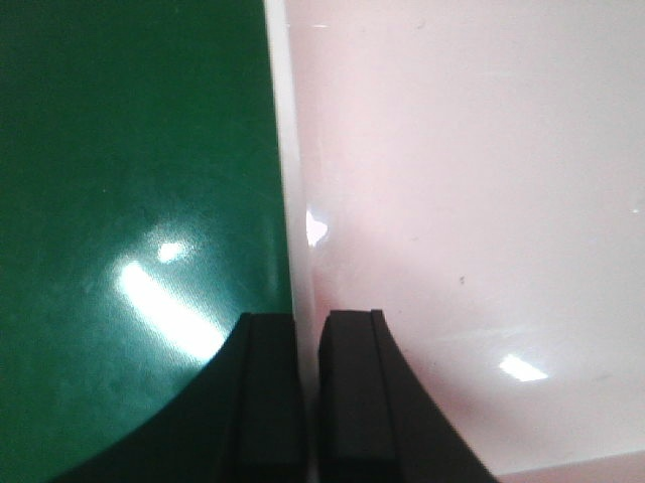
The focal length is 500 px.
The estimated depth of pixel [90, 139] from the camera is 29.3cm.
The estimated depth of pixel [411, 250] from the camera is 21.3cm.
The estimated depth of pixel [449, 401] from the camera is 20.9cm.
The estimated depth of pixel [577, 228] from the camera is 21.4cm.
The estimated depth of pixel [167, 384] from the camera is 27.8cm.
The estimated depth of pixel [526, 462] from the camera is 20.8cm.
